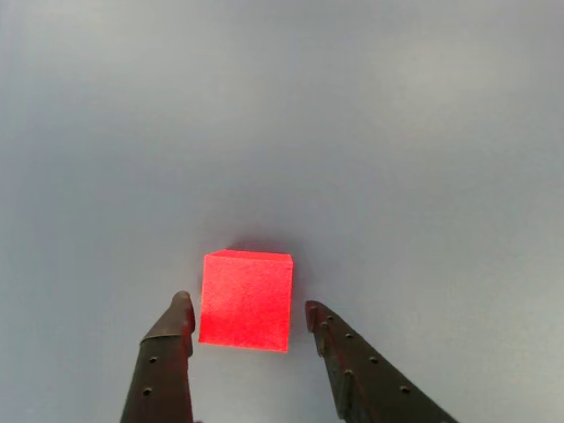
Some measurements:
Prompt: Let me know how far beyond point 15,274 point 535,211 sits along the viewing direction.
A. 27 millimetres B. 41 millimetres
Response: A. 27 millimetres

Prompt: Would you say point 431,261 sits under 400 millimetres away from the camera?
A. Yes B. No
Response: A. Yes

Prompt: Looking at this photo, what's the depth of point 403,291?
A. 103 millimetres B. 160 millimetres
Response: B. 160 millimetres

